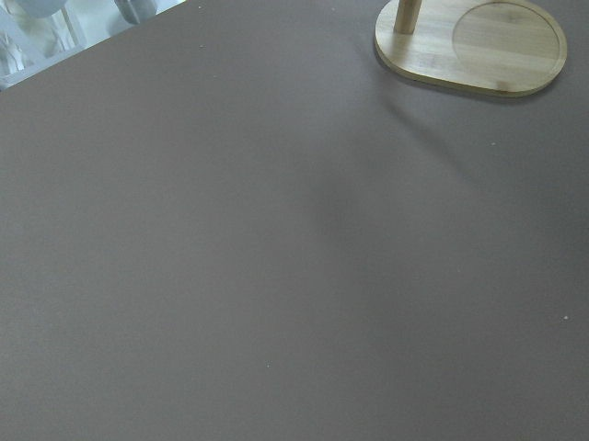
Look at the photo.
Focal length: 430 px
Estimate depth: the surface at (380, 24). I need it in cm. Tell me briefly.
=> The depth is 51.2cm.
hey which is further back, the surface at (570, 277) or the surface at (314, 130)
Tell me briefly.
=> I think the surface at (314, 130).
How far back from the lens is the surface at (225, 268)? I need it in cm. Tell me briefly.
=> About 43.6cm.
Can you tell how far the surface at (328, 173) is from the camera? I need it in cm. Tell me briefly.
=> 46.4cm, roughly.
Let me know the depth of the surface at (277, 71). I need it in cm. Tell me briefly.
=> The depth is 51.0cm.
